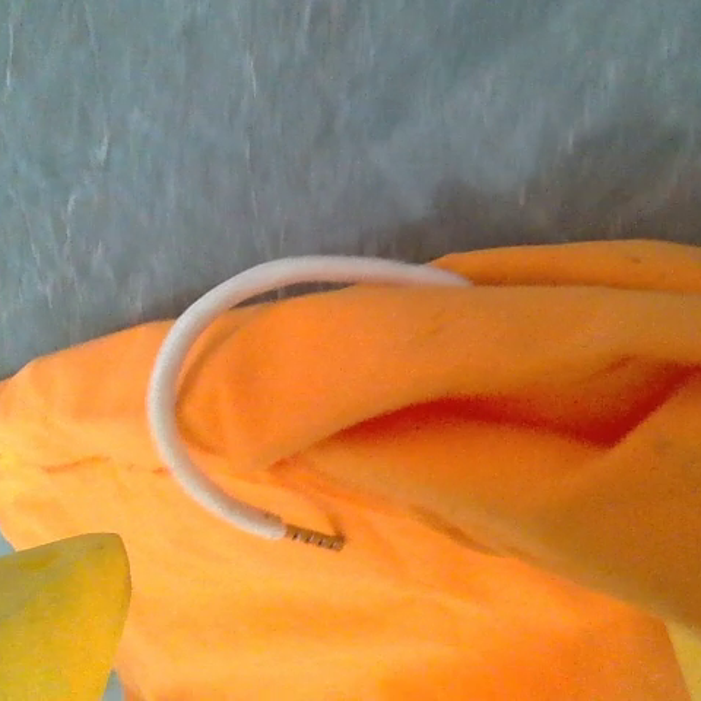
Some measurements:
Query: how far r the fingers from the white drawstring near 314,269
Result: It measures 2.3 in.
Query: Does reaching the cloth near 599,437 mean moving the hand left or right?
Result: For the cloth near 599,437, it's right.
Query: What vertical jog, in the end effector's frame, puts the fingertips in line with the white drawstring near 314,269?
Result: The gripper should go 1.4 in up.
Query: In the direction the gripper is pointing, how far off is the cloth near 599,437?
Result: Approx. 0.3 in.
